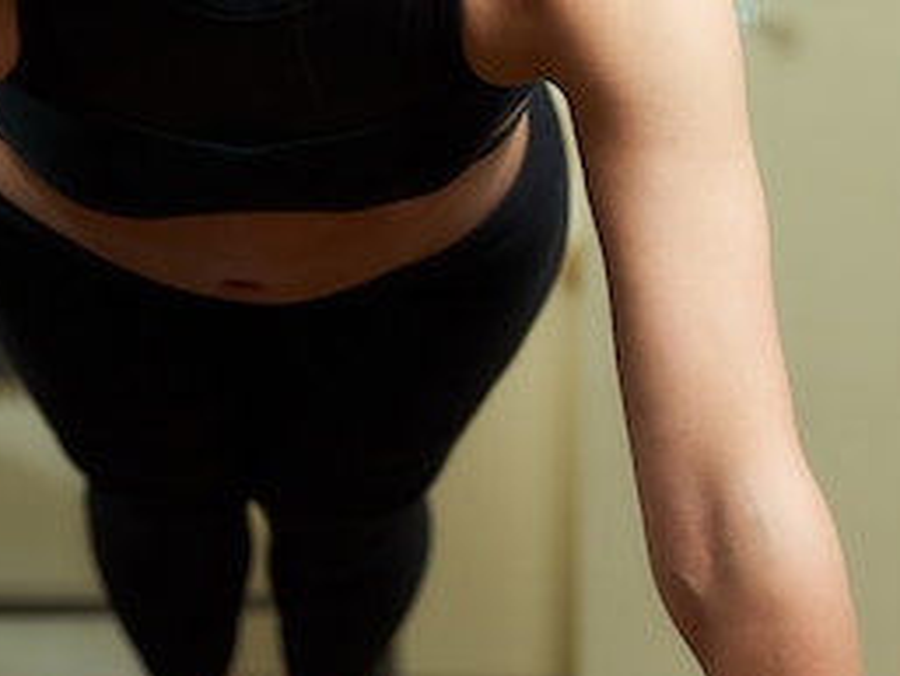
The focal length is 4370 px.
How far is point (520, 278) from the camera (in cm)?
266.6
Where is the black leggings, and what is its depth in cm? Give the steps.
Location: (260, 415)
Opposite edges: (50, 422), (478, 408)
Apparent size = sqrt((478 - 50)^2 + (422 - 408)^2) = 428 px
True size ≈ 27.2 cm
Distance from the camera = focal length * true size / apparent size = 4370 * 27.2 / 428 = 277.7 cm
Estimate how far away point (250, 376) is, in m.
2.78
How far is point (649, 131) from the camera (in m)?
2.12
